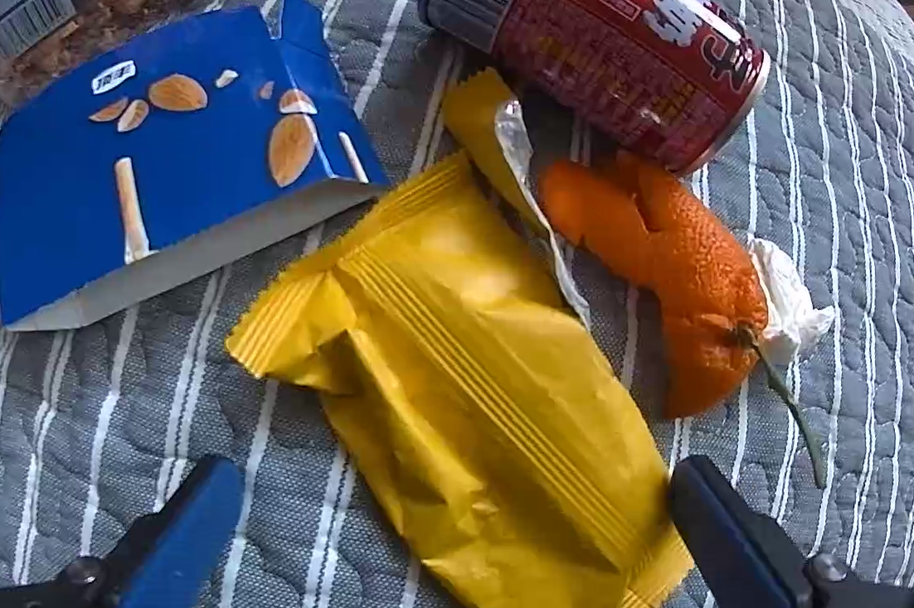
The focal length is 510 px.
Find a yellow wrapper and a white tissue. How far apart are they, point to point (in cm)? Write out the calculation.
Yellow wrapper: pixel (477, 410), depth ≈ 10.4 cm
White tissue: pixel (792, 294), depth ≈ 12.5 cm
Gap across the image ≈ 9.7 cm
Depth gap = 12.5 − 10.4 = 2.1 cm
Straight-line distance = √(gap across the image² + depth gap²) = √(9.7² + 2.1²) = 9.9 cm
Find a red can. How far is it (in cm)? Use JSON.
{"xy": [593, 29], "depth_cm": 10.1}
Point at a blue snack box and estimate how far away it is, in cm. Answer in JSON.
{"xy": [162, 161], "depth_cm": 9.9}
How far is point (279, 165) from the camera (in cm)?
10.2
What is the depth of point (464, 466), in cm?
10.5
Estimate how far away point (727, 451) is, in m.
0.127
